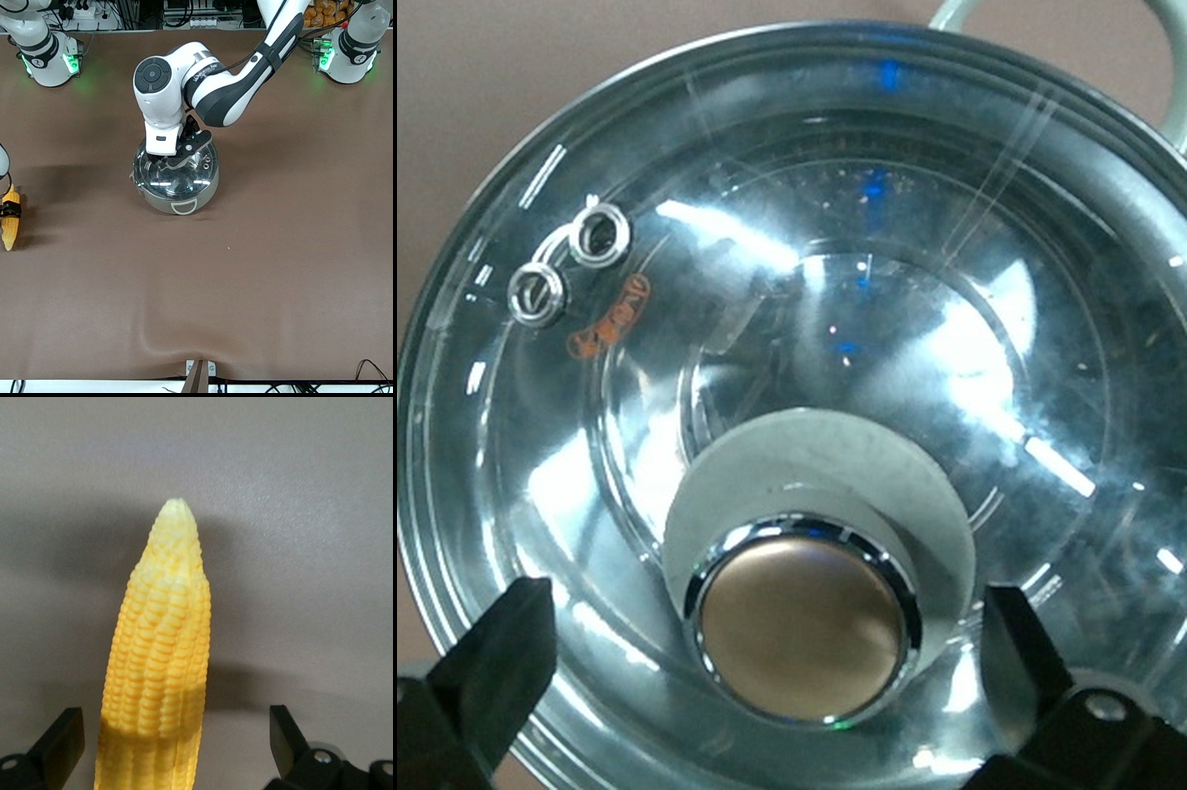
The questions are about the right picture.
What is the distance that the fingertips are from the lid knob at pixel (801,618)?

Estimated at 39 mm.

